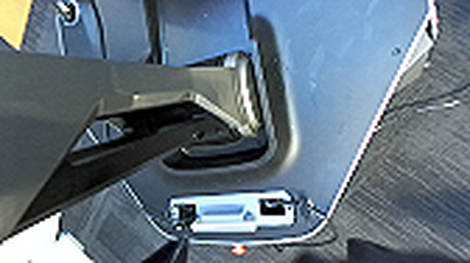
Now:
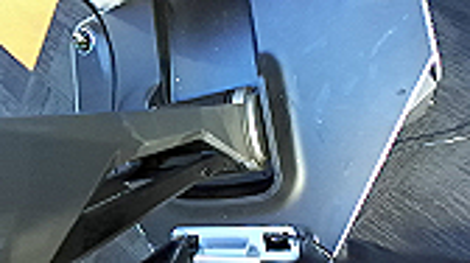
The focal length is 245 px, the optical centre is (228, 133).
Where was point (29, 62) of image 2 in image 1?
[15, 40]
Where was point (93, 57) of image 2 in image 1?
[80, 28]
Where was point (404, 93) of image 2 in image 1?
[398, 54]
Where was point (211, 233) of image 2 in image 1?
[208, 201]
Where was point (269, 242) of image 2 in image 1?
[264, 206]
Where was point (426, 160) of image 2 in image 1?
[420, 127]
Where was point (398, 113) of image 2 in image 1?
[393, 74]
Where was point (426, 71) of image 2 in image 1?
[423, 28]
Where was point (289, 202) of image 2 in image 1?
[284, 168]
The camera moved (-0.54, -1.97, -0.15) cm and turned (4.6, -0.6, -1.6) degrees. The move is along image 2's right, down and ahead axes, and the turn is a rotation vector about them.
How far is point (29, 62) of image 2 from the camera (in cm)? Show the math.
Match in image 1: (15, 40)
Lens distortion: small
Corrected for the turn = (15, 40) rotated by (-4.6, 0.6, 1.6) degrees = (27, 57)
Shift in y = 57 - 62 = -5 px, too small to triangulate
Depth ≈ 102.2 cm
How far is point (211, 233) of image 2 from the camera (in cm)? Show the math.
Match in image 1: (208, 201)
Lens distortion: small
Corrected for the turn = (208, 201) rotated by (-4.6, 0.6, 1.6) degrees = (208, 222)
Shift in y = 222 - 233 = -11 px
Pixels from centre = 222 - 133 = 89 px
Depth = (focal length * move down - pixels from centre * move ahead) / shift = (245 * (-1.97) - 89 * (-0.15)) / (-11) = (-482.65 - (-13.35)) / (-11) = -469.3 / (-11) = 42.7 cm
